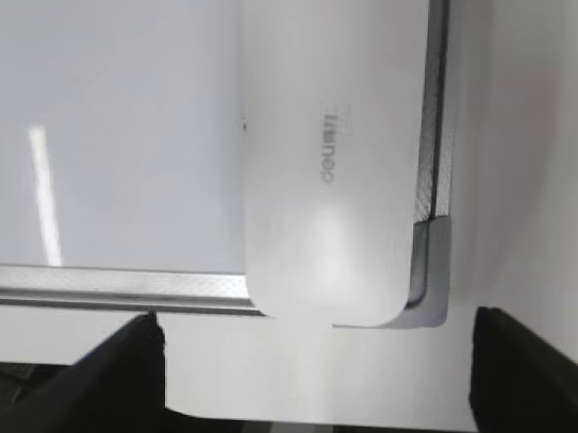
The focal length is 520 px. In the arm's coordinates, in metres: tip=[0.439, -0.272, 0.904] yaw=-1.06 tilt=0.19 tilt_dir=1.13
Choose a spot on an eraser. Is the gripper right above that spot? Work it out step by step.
Eraser: at (334, 160)
Going straight down, the gripper lands at: (334, 245)
Error right in the picture ~ 0.000 m
Error up in the picture ~ 0.032 m
Picture right, in the arm's axes = (cos(yaw), sin(yaw)) = (cos(-1.06), sin(-1.06)) = (0.489, -0.872)
Picture up, in the arm's axes = (-sin(yaw), cos(yaw)) = (0.872, 0.489)
Move = error right * picture right + error up * picture up = 0.000 * (0.489, -0.872) + 0.032 * (0.872, 0.489) = (0.028, 0.016) m
Target = tip + move = (0.439, -0.272) + (0.028, 0.016) = (0.467, -0.256) m
Length of the move = sqrt(0.028**2 + 0.016**2) = 0.032 m
Lined up (within 0.02 m)? 0.032 >= 0.02, so no
